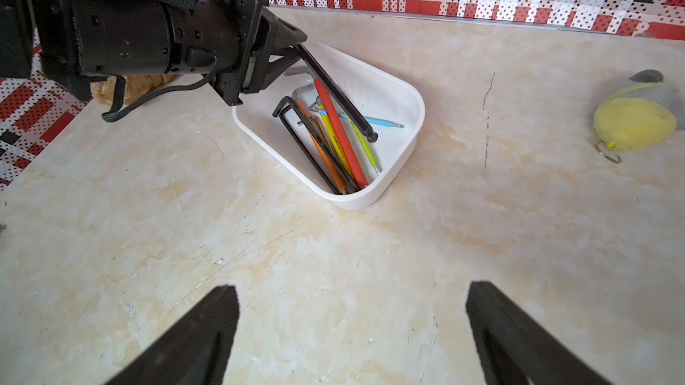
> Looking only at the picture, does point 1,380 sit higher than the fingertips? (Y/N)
N
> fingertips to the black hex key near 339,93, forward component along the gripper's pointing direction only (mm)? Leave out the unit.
247
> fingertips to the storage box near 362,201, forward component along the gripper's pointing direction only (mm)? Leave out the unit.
191
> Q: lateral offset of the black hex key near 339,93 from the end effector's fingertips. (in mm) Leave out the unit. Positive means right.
-11
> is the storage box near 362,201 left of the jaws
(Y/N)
N
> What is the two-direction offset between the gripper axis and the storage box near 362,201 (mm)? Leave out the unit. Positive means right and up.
15, -95
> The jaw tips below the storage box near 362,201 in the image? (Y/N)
Y
